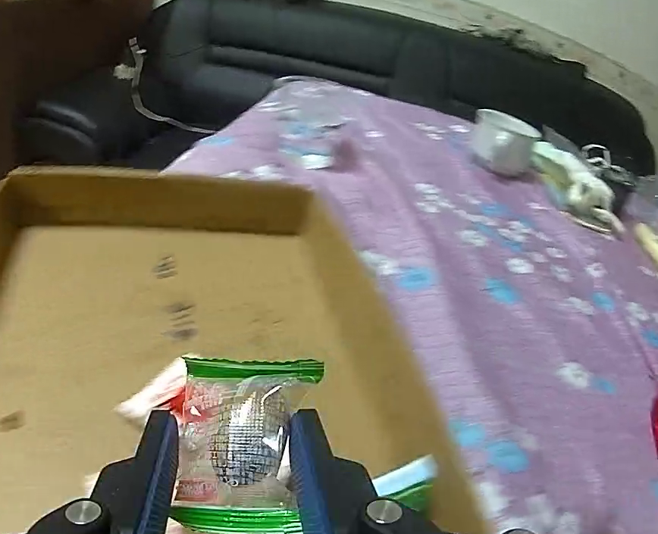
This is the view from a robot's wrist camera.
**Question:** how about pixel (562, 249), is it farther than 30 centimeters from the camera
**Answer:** Yes

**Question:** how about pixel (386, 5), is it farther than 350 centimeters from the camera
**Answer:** No

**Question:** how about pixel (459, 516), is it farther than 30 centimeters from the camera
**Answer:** No

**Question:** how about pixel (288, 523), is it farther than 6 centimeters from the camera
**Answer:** Yes

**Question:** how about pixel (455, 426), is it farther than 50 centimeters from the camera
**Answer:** No

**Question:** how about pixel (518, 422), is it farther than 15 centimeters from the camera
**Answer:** Yes

